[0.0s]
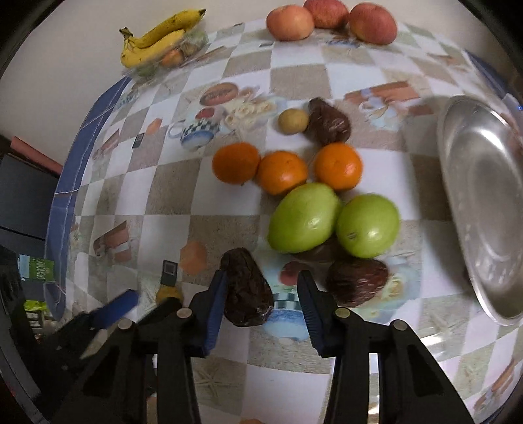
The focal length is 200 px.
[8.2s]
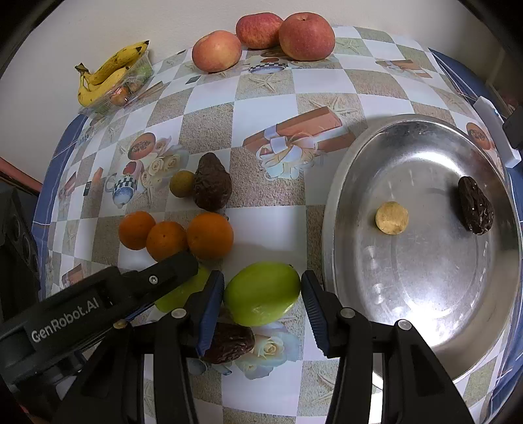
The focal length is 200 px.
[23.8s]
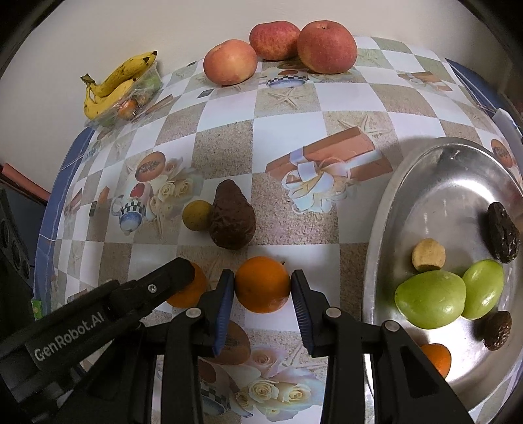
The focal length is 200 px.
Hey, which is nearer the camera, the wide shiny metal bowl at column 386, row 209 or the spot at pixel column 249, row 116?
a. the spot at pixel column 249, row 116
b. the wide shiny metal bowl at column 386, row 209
b
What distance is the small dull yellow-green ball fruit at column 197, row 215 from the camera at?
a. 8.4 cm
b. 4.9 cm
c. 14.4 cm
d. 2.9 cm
c
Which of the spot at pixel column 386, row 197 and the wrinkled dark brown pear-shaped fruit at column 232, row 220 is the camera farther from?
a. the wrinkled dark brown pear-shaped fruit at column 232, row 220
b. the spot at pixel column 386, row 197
a
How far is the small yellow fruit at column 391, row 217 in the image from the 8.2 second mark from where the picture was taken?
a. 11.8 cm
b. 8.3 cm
a
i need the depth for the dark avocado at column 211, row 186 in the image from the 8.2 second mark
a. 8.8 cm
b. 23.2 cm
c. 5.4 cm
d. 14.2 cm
d
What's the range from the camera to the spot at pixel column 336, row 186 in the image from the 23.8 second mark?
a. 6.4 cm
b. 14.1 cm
b
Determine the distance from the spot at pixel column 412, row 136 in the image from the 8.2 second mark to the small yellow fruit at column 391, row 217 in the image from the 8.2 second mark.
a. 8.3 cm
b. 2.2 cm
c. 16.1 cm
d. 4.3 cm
a
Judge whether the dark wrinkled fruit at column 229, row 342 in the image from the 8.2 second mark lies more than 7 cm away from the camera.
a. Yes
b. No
a
